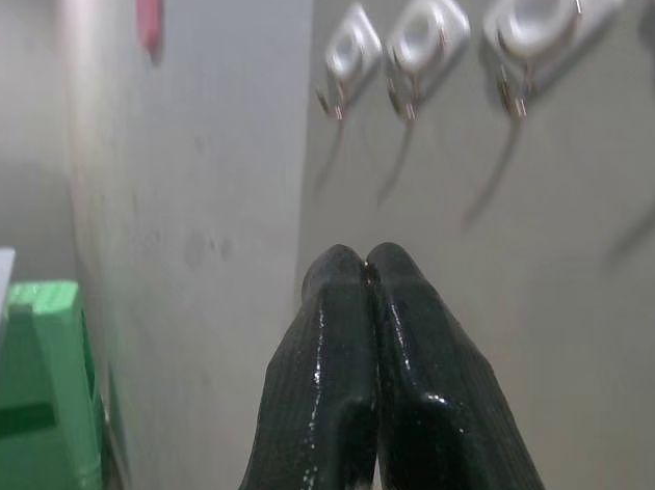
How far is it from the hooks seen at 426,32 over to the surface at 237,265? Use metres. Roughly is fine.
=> 0.28 metres
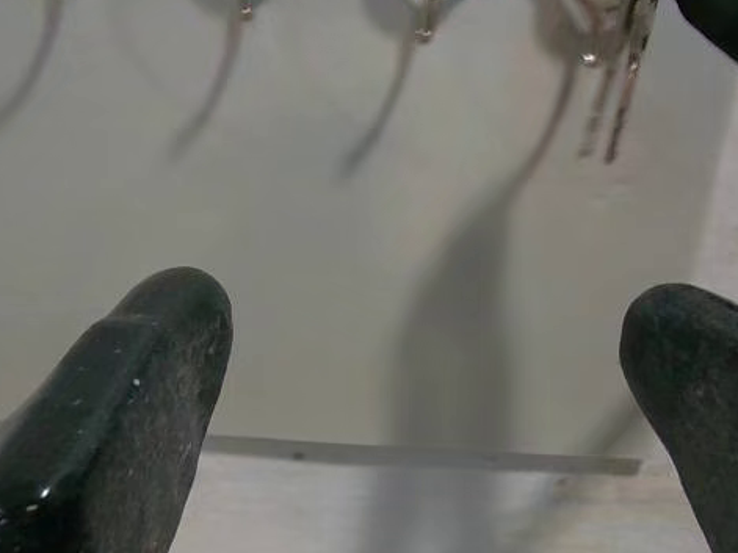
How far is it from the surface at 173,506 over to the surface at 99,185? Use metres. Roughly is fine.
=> 0.18 metres
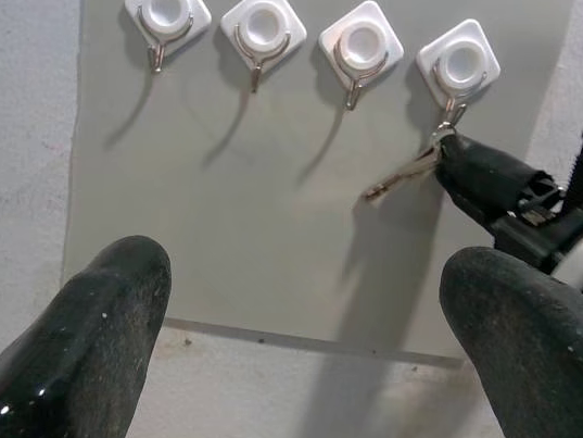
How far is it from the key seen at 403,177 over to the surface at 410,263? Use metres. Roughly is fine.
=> 0.06 metres
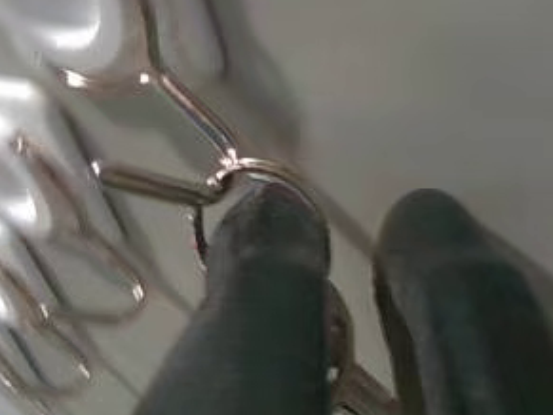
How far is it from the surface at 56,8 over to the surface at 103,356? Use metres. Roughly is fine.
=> 0.12 metres
